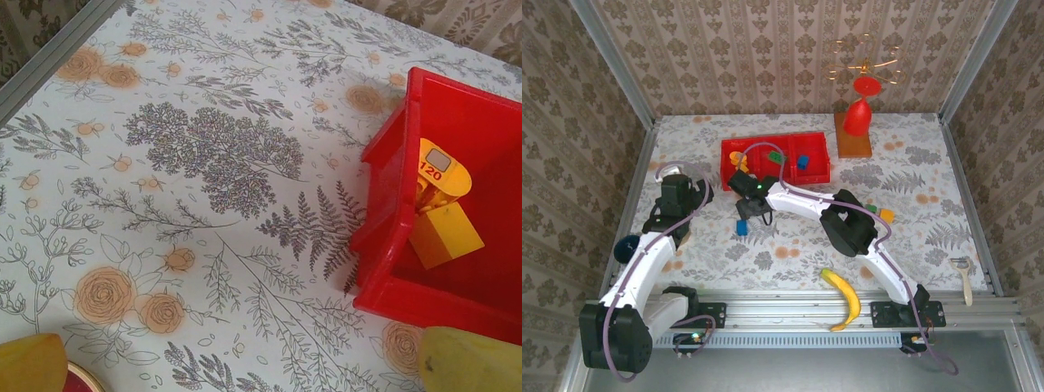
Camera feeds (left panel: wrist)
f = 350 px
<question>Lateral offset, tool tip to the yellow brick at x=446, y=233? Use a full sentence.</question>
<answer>Seen from the wrist camera, the yellow brick at x=446, y=233 is offset from the fingertips by 15.3 centimeters right.</answer>
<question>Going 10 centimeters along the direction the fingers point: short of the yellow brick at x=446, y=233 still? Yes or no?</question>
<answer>yes</answer>
